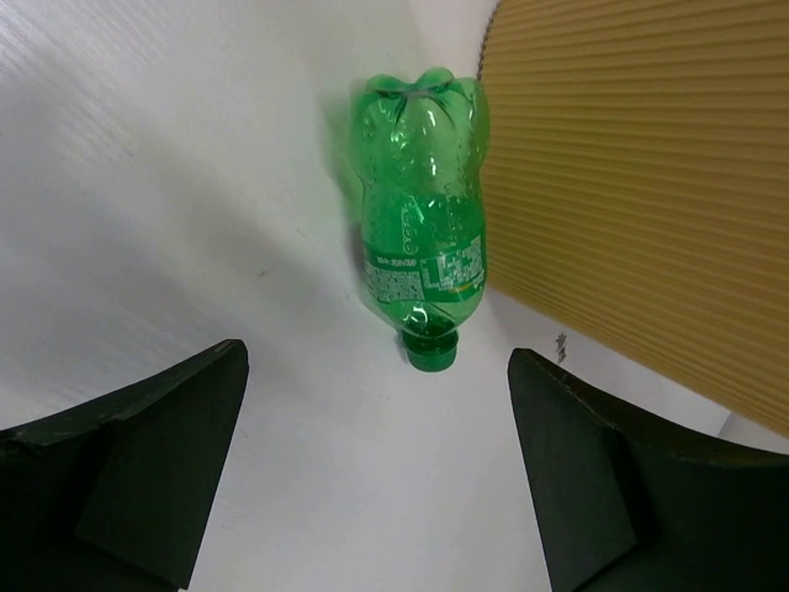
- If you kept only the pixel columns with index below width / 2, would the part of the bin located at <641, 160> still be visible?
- no
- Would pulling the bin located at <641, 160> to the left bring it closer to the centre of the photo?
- yes
